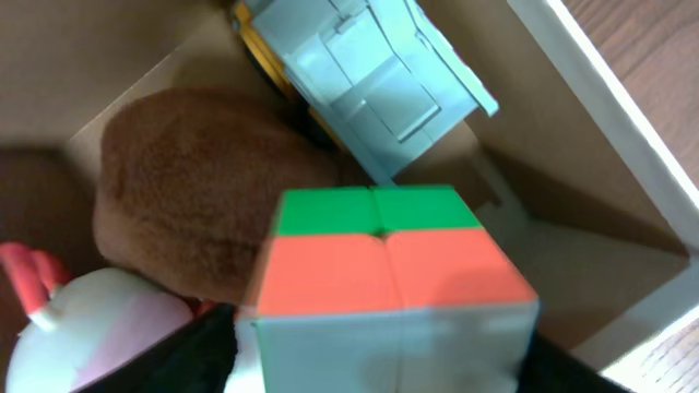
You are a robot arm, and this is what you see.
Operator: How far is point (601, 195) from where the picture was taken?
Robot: ~10.8 centimeters
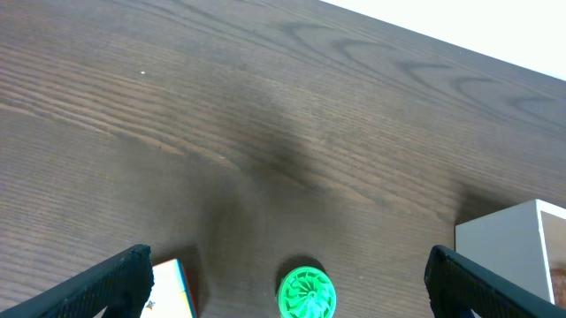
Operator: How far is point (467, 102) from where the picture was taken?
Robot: ~45.2 centimeters
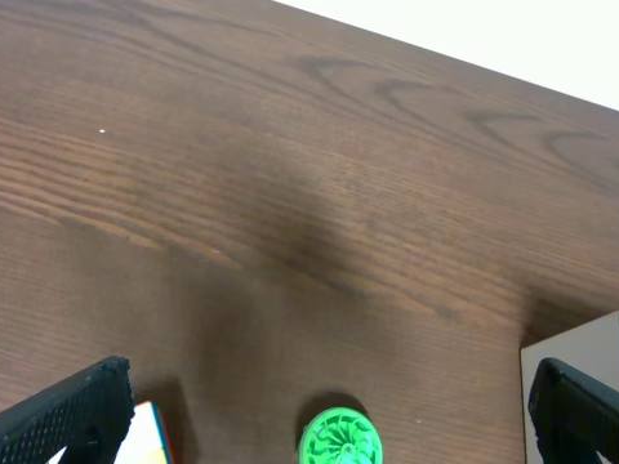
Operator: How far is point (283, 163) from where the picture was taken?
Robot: ~38.6 centimeters
